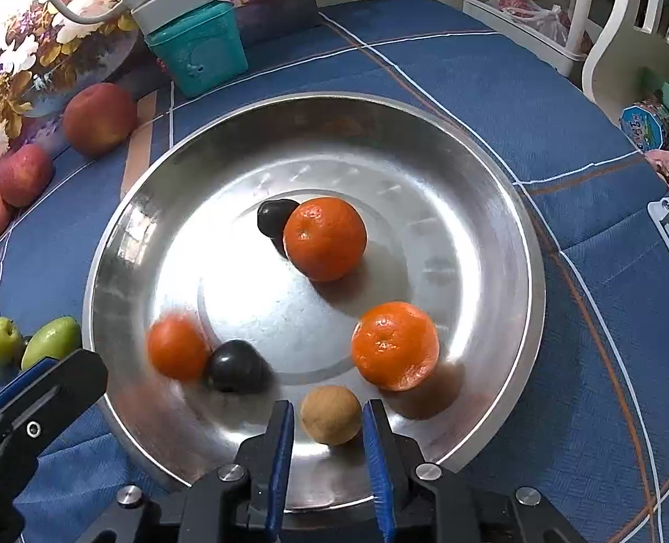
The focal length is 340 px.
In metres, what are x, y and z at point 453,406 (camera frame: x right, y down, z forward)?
(0.050, 0.054, 0.123)

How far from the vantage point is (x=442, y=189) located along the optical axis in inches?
6.94

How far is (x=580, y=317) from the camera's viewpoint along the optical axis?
0.470ft

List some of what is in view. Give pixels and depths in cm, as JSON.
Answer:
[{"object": "small brown fruit", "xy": [330, 413], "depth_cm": 11.6}, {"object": "blurred orange", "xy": [176, 348], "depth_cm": 13.7}, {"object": "steel dish", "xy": [490, 178], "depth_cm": 15.1}, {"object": "dark plum", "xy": [236, 367], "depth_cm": 13.7}]

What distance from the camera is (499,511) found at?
0.057 meters

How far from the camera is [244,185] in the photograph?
204 mm

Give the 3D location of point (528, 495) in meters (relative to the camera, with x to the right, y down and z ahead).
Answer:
(0.048, 0.051, 0.057)

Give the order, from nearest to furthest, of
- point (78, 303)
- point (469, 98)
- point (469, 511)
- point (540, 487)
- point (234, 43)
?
point (469, 511) → point (540, 487) → point (78, 303) → point (469, 98) → point (234, 43)

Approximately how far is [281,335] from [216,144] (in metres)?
0.132

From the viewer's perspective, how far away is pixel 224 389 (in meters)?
0.139

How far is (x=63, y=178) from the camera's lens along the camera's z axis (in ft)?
0.863

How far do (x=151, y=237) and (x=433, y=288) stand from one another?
0.544 feet

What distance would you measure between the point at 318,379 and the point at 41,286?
0.800 ft

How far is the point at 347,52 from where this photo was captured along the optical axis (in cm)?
27.8

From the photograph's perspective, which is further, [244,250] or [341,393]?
[244,250]

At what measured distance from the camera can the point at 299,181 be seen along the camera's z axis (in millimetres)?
201

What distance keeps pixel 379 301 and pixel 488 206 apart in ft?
0.244

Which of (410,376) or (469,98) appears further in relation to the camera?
(469,98)
